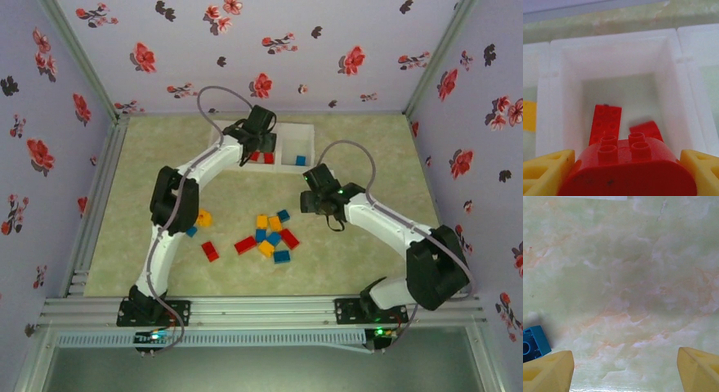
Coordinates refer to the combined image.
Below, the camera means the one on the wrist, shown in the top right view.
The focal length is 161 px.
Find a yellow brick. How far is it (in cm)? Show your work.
Pixel: (524, 116)
Opposite edges: (523, 130), (528, 101)
Size in the image = √((528 − 523)² + (130 − 101)²) = 29 px
Physical size ≈ 3.2 cm
Distance from the camera = focal length × physical size / size in the image = 161 × 3.2 / 29 = 17.8 cm
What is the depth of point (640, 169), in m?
0.073
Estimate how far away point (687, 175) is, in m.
0.073
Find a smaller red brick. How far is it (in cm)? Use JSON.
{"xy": [646, 129], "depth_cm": 18.5}
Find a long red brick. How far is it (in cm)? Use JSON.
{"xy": [605, 122], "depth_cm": 18.2}
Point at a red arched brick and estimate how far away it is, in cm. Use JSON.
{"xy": [627, 182], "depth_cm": 7.3}
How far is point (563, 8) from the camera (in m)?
0.273
